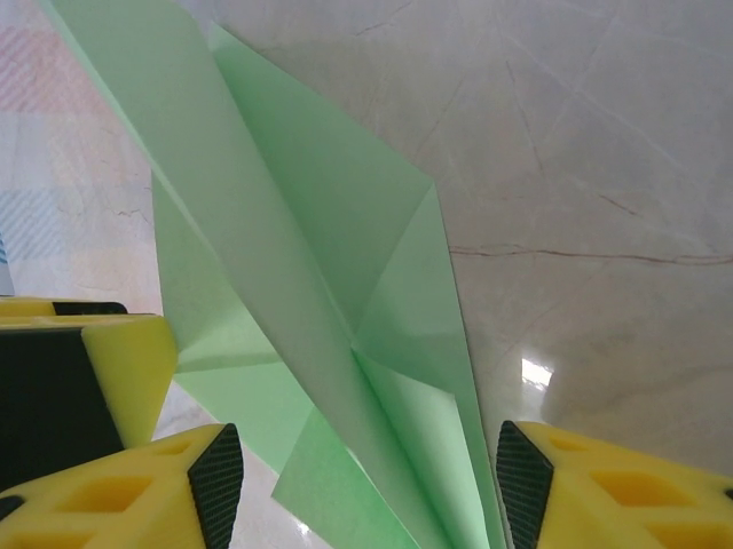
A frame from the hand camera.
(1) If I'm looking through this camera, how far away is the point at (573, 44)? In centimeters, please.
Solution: 7.9cm
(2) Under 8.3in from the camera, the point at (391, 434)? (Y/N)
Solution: Y
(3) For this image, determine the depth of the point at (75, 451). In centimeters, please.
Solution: 9.4cm
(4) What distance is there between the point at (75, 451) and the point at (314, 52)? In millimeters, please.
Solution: 111mm
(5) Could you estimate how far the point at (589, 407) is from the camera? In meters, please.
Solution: 0.091m
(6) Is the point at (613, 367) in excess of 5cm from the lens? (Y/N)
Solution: Y
